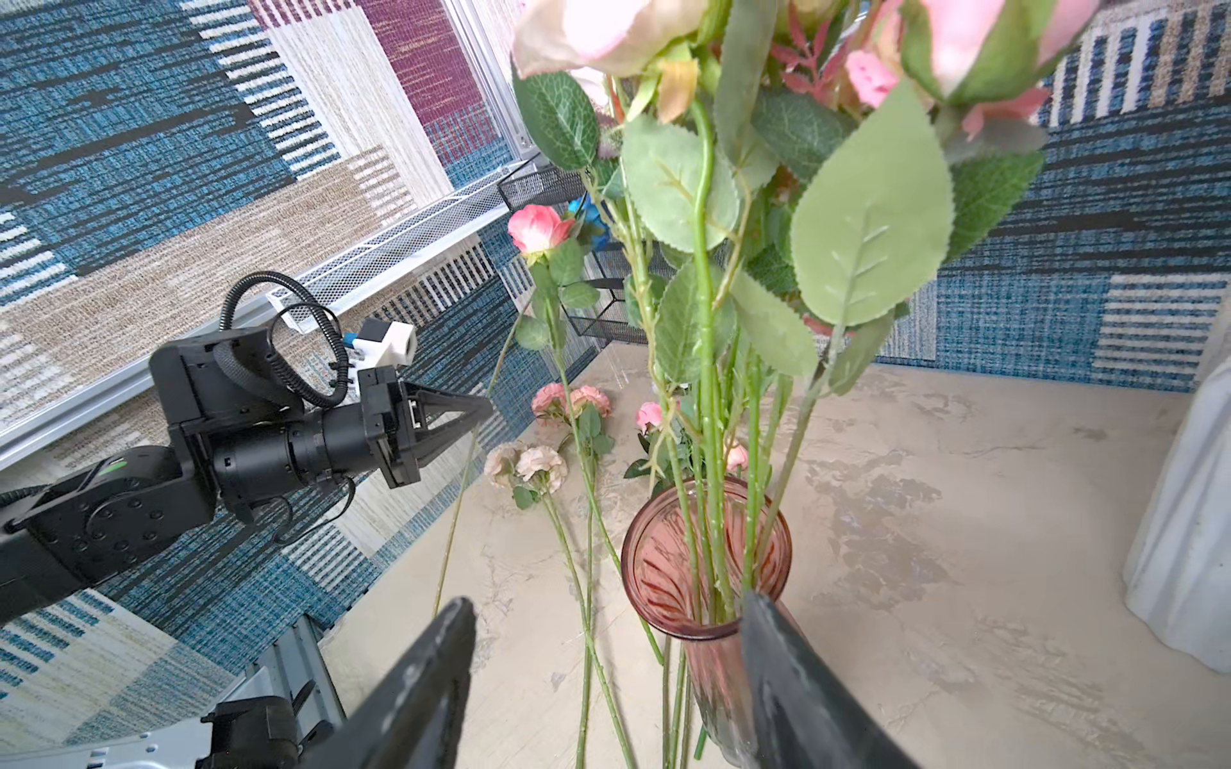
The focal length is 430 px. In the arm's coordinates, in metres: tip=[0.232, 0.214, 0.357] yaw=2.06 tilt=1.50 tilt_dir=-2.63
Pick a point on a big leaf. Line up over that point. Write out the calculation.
Big leaf: at (874, 214)
Where the gripper would land: below the picture
Gap right in the picture ≈ 0.097 m
Gap up in the picture ≈ 0.078 m
Picture right, in the arm's axes = (cos(yaw), sin(yaw)) = (cos(2.06), sin(2.06)) = (-0.470, 0.883)
Picture up, in the arm's axes = (-sin(yaw), cos(yaw)) = (-0.883, -0.470)
Move = gap right · picture right + gap up · picture up = 0.097 · (-0.470, 0.883) + 0.078 · (-0.883, -0.470) = (-0.114, 0.049) m
Goal = tip + move = (0.232, 0.214) + (-0.114, 0.049) = (0.118, 0.263) m
Length of the move = √((-0.114)² + 0.049²) = 0.124 m
Lined up before moving (within 0.02 m)? 0.124 ≥ 0.02, so no
